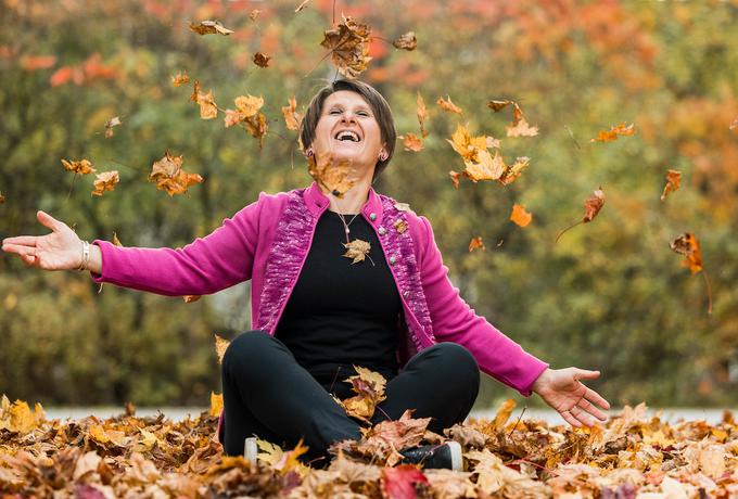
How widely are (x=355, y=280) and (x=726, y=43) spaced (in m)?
16.3

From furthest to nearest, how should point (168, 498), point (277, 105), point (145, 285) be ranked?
point (277, 105), point (145, 285), point (168, 498)

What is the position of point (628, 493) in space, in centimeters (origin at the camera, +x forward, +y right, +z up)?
(464, 58, -55)

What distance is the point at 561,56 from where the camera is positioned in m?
19.6

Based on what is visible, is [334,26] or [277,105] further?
[277,105]

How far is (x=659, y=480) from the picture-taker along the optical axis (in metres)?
5.23

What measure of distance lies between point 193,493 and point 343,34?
2228 mm

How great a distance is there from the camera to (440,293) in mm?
6223

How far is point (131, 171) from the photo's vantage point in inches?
618

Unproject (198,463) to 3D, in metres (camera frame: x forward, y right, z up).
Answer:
(5.71, -0.47, -0.59)

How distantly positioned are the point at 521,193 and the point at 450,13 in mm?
1692

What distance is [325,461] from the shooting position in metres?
5.11

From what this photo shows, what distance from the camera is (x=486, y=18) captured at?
18156 millimetres

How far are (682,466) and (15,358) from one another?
12.6 m

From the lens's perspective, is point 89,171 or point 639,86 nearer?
point 89,171

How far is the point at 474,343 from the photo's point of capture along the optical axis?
242 inches

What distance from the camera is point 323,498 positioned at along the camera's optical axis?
4.37 metres

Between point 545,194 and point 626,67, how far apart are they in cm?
241

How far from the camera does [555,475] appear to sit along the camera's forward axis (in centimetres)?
529

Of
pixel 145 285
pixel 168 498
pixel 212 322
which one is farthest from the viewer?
pixel 212 322

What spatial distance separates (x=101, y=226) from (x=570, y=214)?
14.8 feet

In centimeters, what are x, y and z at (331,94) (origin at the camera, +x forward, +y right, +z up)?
(638, -12, 48)
